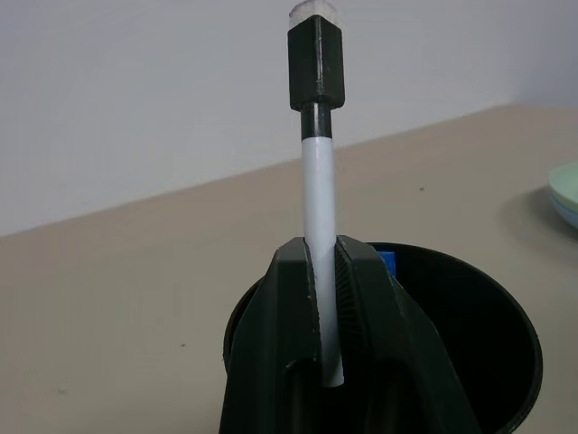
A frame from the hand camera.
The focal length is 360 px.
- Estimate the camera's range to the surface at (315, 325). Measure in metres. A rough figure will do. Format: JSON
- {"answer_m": 0.06}
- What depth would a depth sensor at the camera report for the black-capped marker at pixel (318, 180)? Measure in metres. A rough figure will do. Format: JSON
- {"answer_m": 0.09}
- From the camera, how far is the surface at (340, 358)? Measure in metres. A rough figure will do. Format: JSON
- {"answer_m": 0.08}
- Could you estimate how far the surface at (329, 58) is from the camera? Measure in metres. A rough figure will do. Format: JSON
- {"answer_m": 0.10}
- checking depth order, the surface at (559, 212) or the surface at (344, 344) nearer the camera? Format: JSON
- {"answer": "surface at (344, 344)"}
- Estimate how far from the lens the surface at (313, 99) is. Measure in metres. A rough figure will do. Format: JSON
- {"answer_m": 0.10}
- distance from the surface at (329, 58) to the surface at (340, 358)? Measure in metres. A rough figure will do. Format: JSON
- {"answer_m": 0.08}
